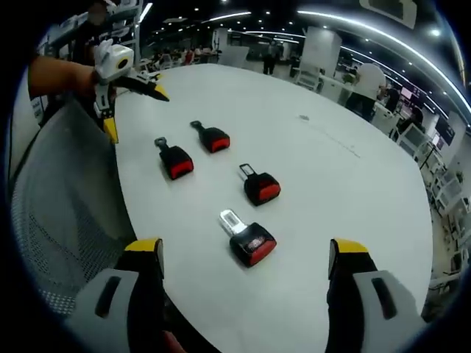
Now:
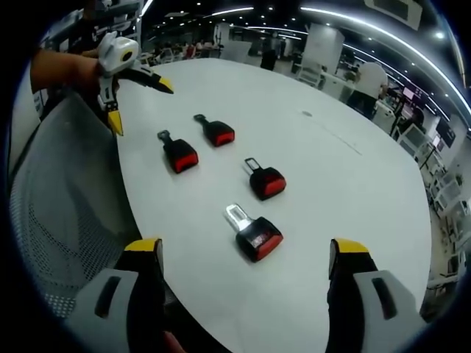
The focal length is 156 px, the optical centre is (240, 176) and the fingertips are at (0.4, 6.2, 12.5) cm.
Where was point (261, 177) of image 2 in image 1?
[255, 183]
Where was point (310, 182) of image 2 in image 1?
[305, 186]
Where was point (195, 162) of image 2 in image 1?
[190, 169]
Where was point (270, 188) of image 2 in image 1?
[264, 194]
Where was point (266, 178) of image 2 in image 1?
[260, 183]
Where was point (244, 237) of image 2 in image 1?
[237, 243]
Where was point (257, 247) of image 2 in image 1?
[250, 252]
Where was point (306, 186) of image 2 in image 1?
[302, 190]
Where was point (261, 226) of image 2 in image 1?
[255, 231]
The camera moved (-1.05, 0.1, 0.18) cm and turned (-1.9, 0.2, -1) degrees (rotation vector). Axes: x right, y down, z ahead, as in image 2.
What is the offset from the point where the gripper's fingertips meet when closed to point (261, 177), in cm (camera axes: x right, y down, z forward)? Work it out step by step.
In image 1: (255, 183)
Lens distortion: small
With the camera's turn undone = (255, 183) rotated by (1.9, -0.2, 1) degrees = (254, 178)
Disparity in x = 254 − 261 = -7 px, too small to triangulate
Depth by eye ≈ 25.9 cm
Right of the camera = (x − centre x) × depth ÷ focal length = (261 − 240) × 25.9 ÷ 156 = 3.5 cm
Down from the camera = (y − centre y) × depth ÷ focal length = (177 − 176) × 25.9 ÷ 156 = 0.2 cm
From the fingertips = (right, down, depth) − fingertips = (3.5, 0.2, 25.9) − (0.4, 6.2, 12.5) = (3.1, -6.0, 13.4) cm
Would the fingertips close on that exact spot? no
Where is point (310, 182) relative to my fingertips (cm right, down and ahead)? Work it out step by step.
In image 1: (305, 186)
Lens distortion: small
With the camera's turn undone = (305, 186) rotated by (1.9, -0.2, 1) degrees = (304, 182)
Disparity in x = 304 − 310 = -6 px, too small to triangulate
Depth by eye ≈ 31.1 cm
Right of the camera ≈ 14.9 cm
Down from the camera ≈ 1.4 cm
From the fingertips = (right, down, depth) − fingertips = (14.9, 1.4, 31.1) − (0.4, 6.2, 12.5) = (14.5, -4.8, 18.6) cm
Would the fingertips close on that exact spot? no
